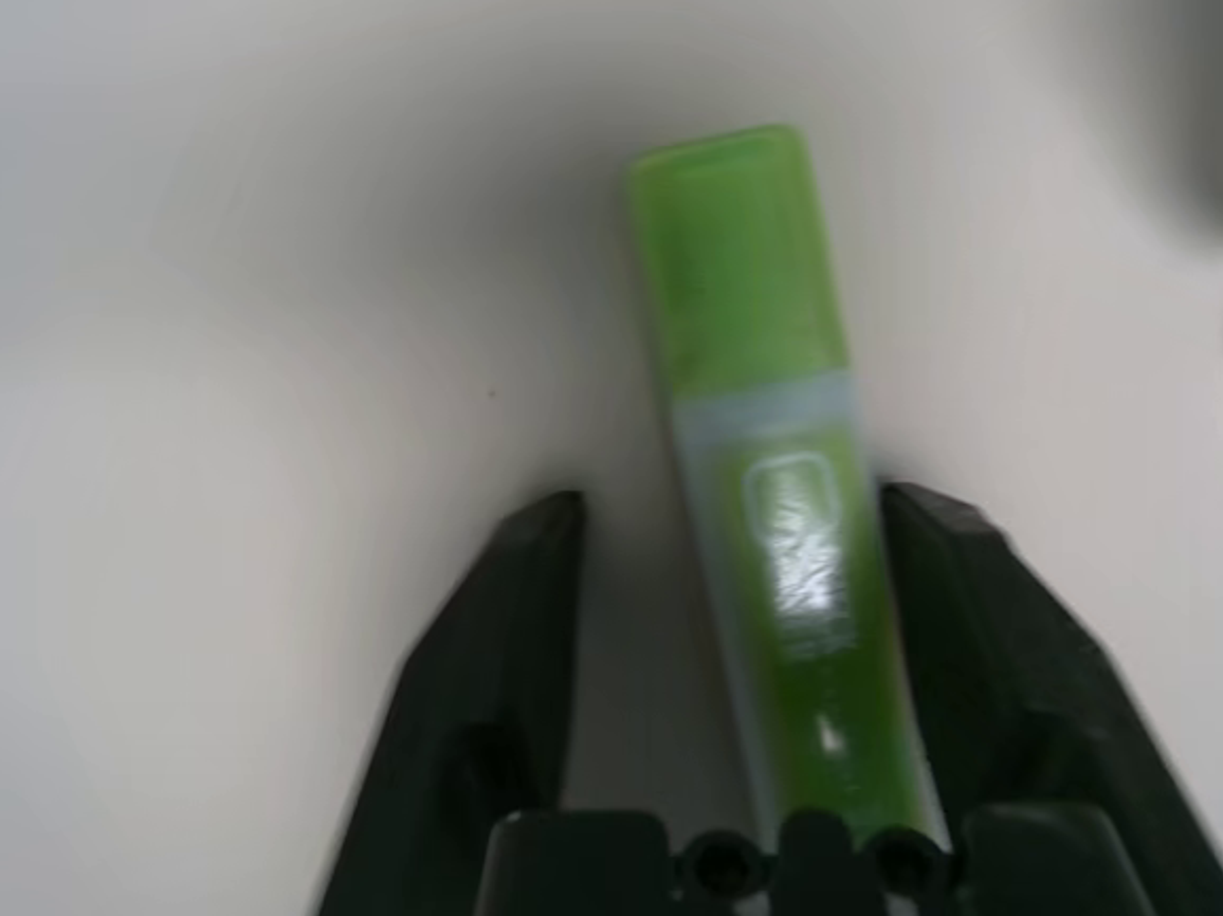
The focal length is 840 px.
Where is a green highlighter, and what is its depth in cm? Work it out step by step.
Pixel: (779, 489)
Edge pixels: (690, 507), (867, 474)
Apparent size = sqrt((867 - 690)^2 + (507 - 474)^2) = 180 px
Real size ≈ 2.2 cm
Depth = focal length * real size / apparent size = 840 * 2.2 / 180 = 10.3 cm
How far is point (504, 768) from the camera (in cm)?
8.0
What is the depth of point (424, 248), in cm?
11.3
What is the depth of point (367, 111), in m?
0.112
